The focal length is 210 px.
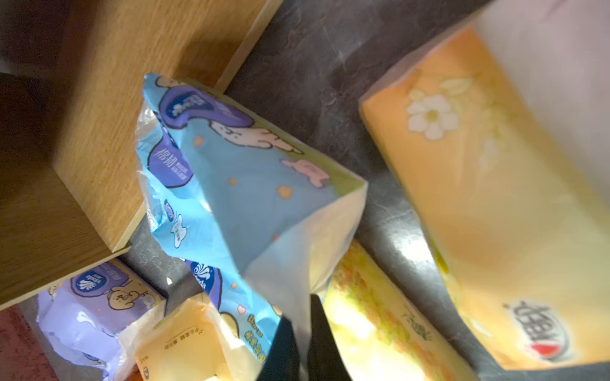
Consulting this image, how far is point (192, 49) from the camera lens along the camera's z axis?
0.146m

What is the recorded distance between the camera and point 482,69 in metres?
0.066

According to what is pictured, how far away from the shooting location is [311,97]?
14.4 cm

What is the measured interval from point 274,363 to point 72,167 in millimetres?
300

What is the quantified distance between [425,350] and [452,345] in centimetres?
5.4

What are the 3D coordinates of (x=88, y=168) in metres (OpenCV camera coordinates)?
(-0.219, -0.017, 0.219)

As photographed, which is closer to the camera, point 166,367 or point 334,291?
point 334,291

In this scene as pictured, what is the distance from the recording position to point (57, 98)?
21.6 centimetres

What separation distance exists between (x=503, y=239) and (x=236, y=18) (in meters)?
0.168

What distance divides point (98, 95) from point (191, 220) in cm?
16.6

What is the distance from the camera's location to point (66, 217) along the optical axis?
8.97 inches

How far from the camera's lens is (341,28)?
12.9cm

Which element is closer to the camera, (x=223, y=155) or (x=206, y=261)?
(x=223, y=155)

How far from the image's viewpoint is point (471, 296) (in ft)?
0.286

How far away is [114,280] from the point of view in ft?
0.780

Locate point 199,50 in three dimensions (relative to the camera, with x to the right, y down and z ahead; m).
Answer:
(-0.068, -0.086, 0.144)

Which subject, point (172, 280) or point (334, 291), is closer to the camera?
point (334, 291)
